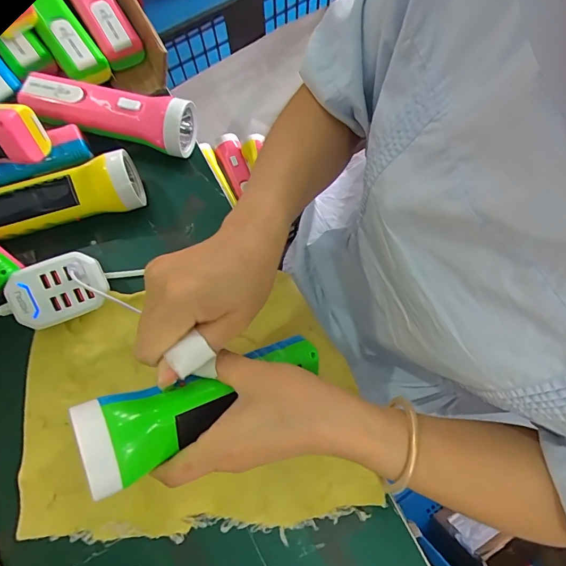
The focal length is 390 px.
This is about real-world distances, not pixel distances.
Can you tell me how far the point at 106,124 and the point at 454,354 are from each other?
0.372 m

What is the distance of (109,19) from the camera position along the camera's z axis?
0.418m

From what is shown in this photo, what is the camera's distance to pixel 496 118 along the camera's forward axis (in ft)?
0.588

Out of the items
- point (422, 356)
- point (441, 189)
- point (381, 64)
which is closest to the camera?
point (441, 189)

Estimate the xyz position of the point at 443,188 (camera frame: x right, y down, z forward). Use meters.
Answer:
(0.091, -0.053, 0.218)

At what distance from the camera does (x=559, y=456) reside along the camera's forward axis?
0.251m

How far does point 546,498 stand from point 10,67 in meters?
0.590

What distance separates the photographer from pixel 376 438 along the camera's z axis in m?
0.235

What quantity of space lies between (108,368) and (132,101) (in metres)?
0.248

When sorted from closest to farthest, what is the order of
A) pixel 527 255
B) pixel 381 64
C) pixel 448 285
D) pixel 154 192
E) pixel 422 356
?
pixel 527 255
pixel 448 285
pixel 381 64
pixel 422 356
pixel 154 192

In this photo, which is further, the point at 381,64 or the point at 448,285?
the point at 381,64

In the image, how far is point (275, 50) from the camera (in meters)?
0.885

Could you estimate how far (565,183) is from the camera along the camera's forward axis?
0.158 metres

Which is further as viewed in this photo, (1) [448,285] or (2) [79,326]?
(2) [79,326]

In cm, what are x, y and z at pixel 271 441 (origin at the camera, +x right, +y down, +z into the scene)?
(-0.6, 9.2, 22.4)

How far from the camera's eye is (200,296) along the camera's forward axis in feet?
0.715

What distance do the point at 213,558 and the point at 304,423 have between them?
168mm

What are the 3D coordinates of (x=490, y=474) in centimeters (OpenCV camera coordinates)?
(14.0, 12.9, 25.8)

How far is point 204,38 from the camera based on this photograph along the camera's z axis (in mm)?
794

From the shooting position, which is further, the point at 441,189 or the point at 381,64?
the point at 381,64

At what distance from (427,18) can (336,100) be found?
95 mm

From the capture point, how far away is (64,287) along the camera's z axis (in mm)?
333

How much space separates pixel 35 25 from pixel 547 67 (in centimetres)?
46.5
